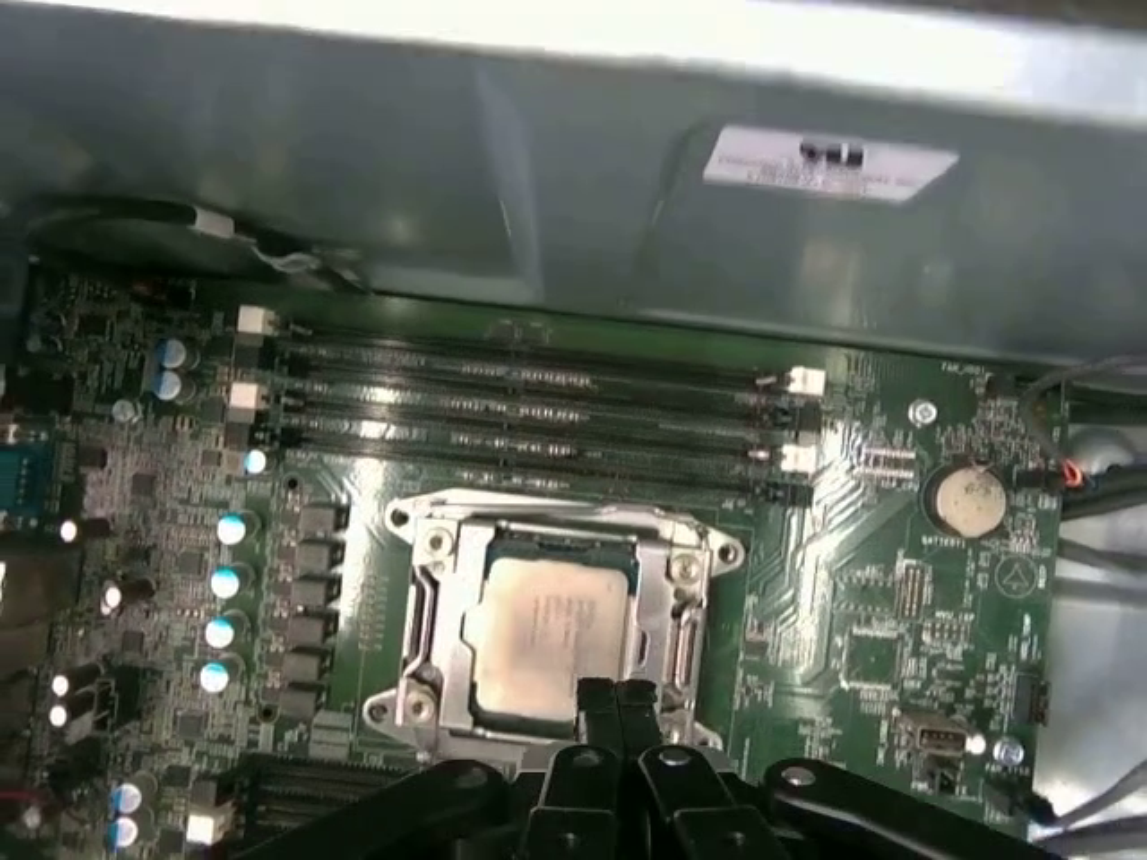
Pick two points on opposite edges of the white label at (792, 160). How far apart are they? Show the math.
Physical size ≈ 3.0 cm
Endpoints: (715, 152), (935, 177)
Apparent size = √((935 - 715)² + (177 - 152)²) = 221 px
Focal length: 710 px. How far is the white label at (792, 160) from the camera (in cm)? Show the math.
Depth = focal length · physical size / apparent size = 710 · 3.0 / 221 = 9.6 cm
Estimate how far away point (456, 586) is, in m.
0.196
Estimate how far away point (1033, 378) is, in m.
0.204
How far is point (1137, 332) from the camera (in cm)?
16.2
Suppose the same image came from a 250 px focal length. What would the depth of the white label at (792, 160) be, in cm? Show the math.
Depth = focal length · physical size / apparent size = 250 · 3.0 / 221 = 3.4 cm
